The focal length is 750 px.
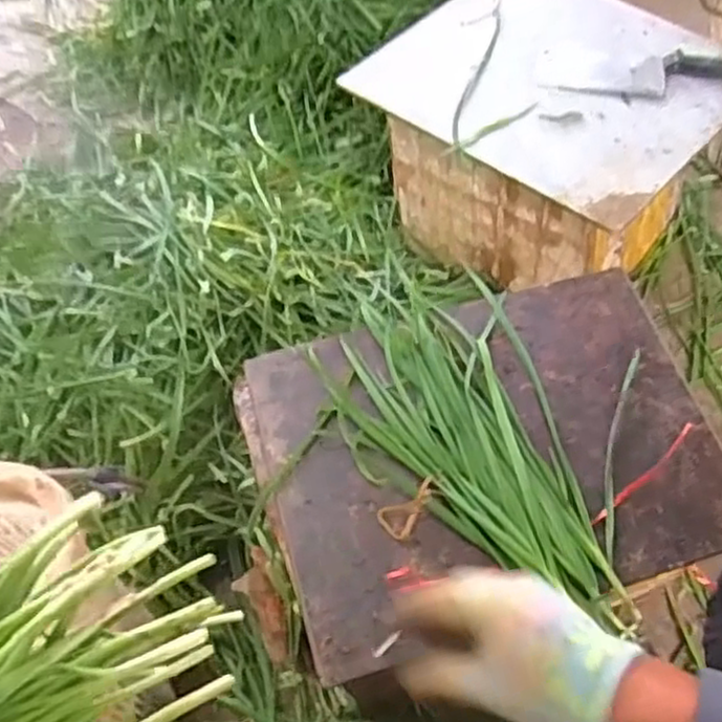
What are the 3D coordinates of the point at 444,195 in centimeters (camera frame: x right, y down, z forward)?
(13.2, -23.1, 113.8)

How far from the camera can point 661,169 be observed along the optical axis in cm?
91.7

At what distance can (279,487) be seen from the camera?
0.760m

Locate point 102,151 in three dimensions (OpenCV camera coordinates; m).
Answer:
(-0.423, -0.344, 1.520)

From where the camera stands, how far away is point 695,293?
45.73 inches

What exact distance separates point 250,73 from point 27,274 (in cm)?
52.8

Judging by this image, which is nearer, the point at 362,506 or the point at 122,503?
the point at 362,506

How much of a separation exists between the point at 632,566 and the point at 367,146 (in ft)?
3.108

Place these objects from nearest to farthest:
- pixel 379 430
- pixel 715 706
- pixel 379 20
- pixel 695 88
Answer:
pixel 715 706 → pixel 379 430 → pixel 695 88 → pixel 379 20

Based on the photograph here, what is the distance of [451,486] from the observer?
71.6 cm

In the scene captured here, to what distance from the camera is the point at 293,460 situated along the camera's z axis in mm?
773

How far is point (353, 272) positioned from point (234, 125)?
398mm

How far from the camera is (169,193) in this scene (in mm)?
1296

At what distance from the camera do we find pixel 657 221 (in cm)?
116.8

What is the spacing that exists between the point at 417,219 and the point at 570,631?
2.974 ft

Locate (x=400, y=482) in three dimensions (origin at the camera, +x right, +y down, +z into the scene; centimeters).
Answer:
(4.3, 12.3, 74.4)

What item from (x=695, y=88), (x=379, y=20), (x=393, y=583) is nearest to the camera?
(x=393, y=583)

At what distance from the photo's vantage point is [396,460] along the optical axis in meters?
0.759

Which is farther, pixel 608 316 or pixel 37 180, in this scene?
pixel 37 180

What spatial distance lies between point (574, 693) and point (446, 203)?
0.877 metres

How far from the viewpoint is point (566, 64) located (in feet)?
3.506

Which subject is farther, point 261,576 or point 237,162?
point 237,162

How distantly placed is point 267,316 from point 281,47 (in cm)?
55.6
